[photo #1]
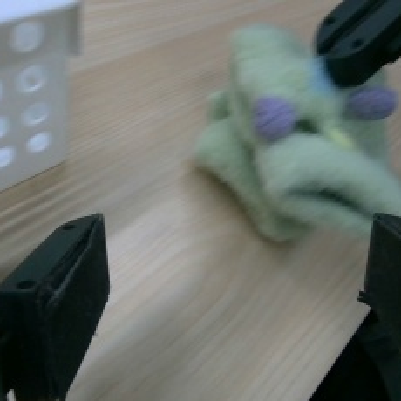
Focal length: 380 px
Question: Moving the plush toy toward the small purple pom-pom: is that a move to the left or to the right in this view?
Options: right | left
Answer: right

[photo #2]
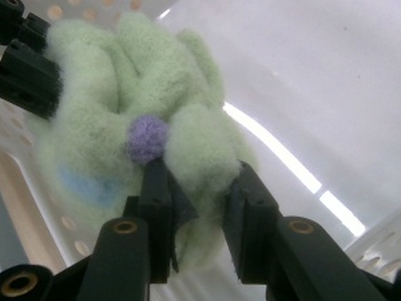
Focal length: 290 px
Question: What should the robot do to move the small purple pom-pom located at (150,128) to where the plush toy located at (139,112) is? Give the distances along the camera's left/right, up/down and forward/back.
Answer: 3 mm to the left, 5 mm up, 3 mm forward

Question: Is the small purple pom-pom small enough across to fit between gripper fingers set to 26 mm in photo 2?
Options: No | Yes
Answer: Yes

